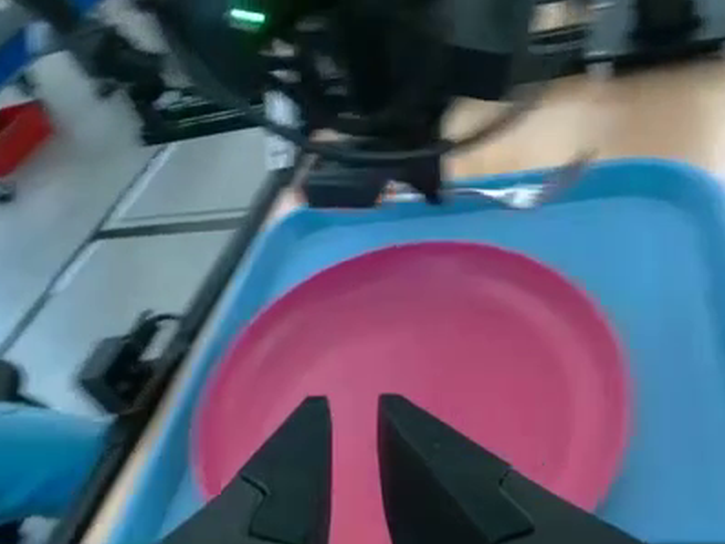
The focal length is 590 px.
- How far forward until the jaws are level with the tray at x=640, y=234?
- 30.4 cm
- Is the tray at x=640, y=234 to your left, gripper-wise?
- No
